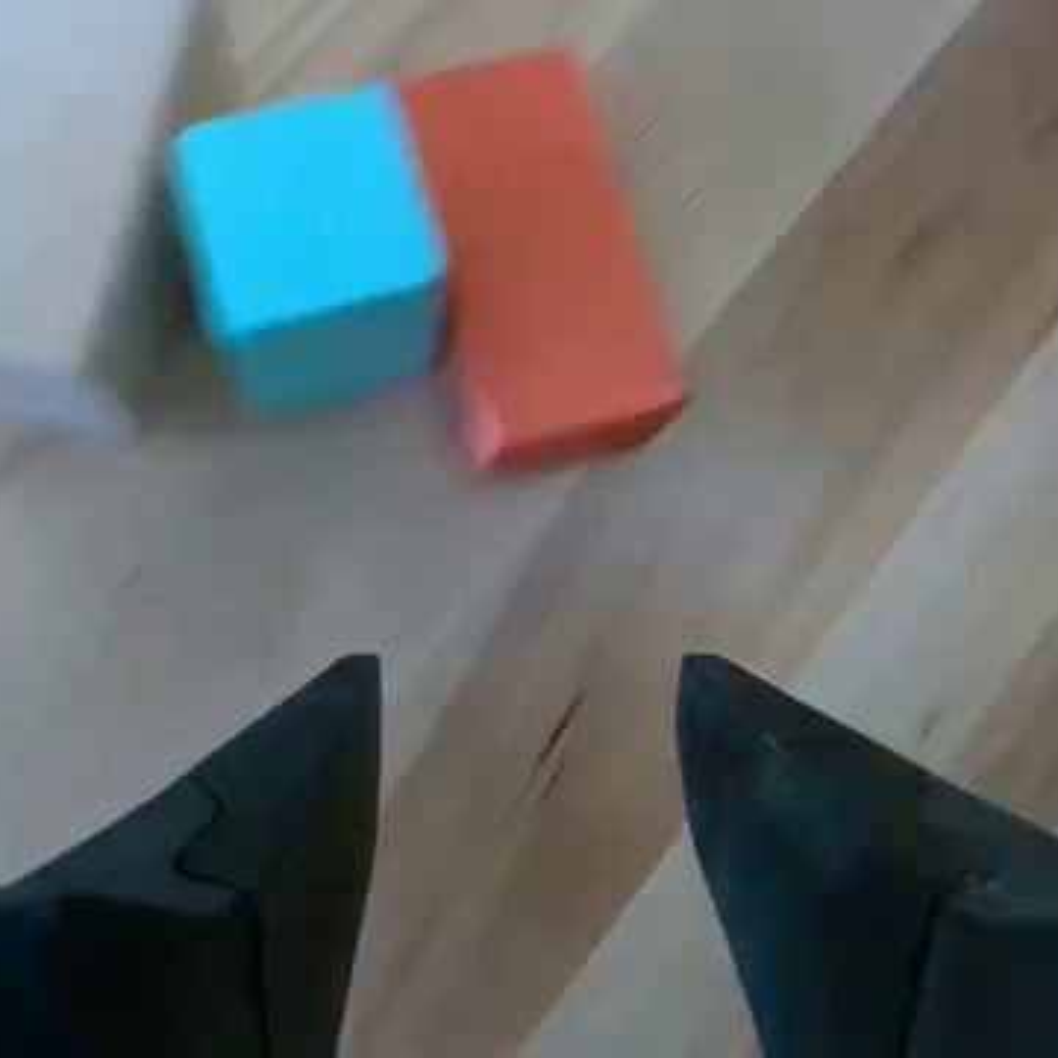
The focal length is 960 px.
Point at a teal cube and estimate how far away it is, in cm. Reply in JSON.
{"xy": [301, 192], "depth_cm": 12.0}
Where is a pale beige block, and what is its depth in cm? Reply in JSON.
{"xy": [24, 298], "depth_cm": 11.6}
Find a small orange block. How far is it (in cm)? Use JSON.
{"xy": [559, 354], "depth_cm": 13.6}
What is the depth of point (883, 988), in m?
0.066
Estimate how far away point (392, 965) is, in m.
0.132
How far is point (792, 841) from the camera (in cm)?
7.9
